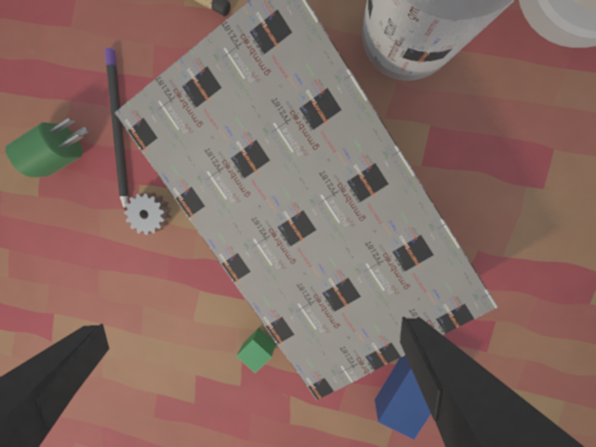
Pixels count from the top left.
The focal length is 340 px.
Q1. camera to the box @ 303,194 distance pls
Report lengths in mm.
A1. 216 millimeters

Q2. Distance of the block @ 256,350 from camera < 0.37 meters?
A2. yes

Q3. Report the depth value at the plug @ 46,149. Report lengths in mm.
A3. 245 millimeters

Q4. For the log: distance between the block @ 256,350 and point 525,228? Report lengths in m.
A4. 0.226 meters

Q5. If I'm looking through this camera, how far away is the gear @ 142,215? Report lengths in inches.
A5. 10.7 inches

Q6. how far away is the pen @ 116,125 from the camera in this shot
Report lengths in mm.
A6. 264 millimeters

